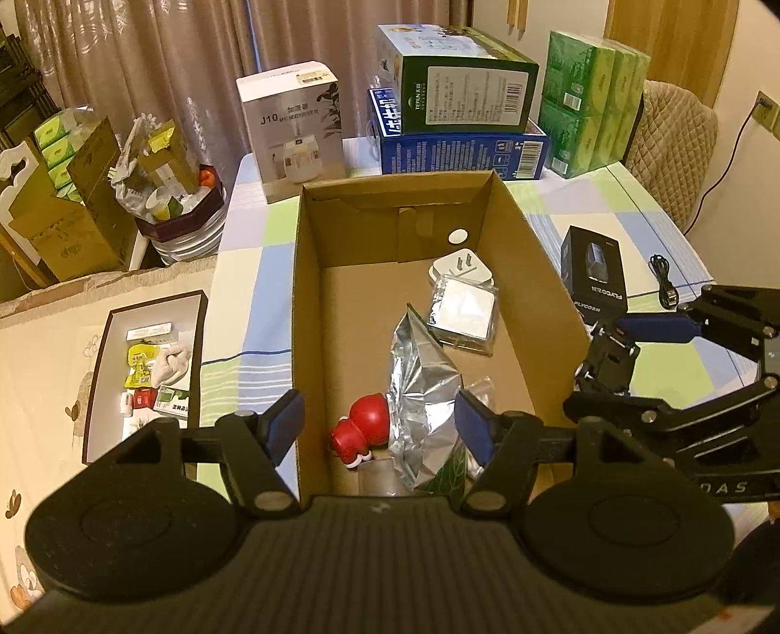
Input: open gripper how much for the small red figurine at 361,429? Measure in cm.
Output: Looks like 3.7 centimeters.
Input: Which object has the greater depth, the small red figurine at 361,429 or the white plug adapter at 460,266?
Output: The white plug adapter, by depth.
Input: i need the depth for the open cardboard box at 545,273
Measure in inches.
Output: Roughly 11.4 inches.
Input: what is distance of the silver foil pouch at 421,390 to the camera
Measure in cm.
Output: I'd say 28.8 centimeters.
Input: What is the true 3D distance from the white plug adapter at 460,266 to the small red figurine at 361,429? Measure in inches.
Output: It's about 8.5 inches.
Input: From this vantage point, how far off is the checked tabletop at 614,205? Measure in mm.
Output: I'd say 537 millimeters.
